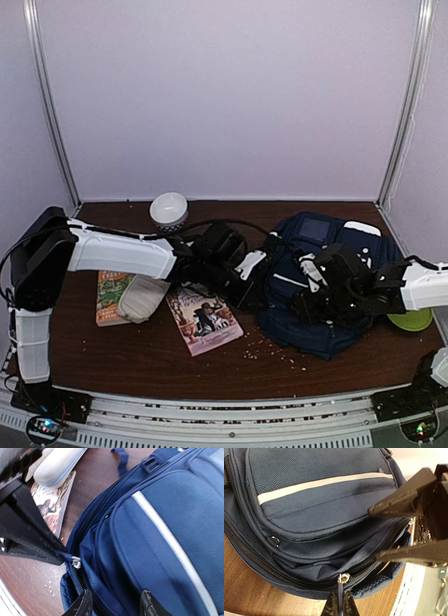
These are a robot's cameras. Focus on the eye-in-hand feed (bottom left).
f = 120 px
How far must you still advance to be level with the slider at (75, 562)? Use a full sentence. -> To be level with the slider at (75, 562), the gripper must still advance 2.9 cm.
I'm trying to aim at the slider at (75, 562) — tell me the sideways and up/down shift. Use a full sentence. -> To line the gripper up with the slider at (75, 562), it should move 4.1 cm to the left and 1.3 cm up.
